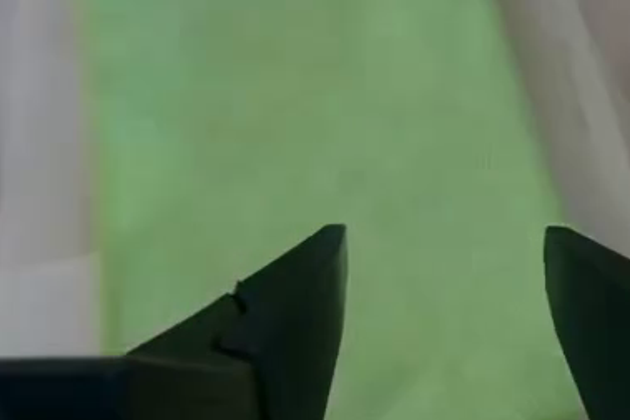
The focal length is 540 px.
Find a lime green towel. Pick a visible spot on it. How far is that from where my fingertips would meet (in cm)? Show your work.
Where the fingertips would meet: pixel (446, 248), depth ≈ 11.0 cm
Lime green towel: pixel (310, 100), depth ≈ 19.8 cm
Forward = object depth - fingertip depth = 19.8 - 11.0 = 8.8 cm
Right of the fingertips ≈ -4.2 cm
Down from the fingertips ≈ -3.9 cm
Distance = √(forward² + right² + down²) = √(8.8² + (-4.2)² + (-3.9)²) = 10.5 cm
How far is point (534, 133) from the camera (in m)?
0.190
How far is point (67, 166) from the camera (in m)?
0.193
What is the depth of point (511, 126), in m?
0.191
